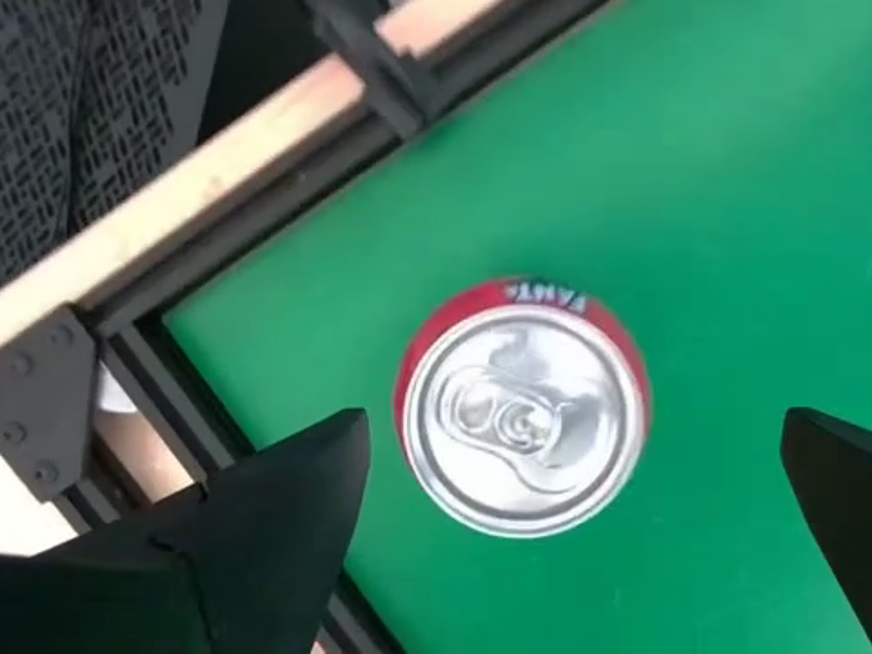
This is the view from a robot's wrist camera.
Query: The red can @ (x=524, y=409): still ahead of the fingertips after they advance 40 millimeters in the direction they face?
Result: no
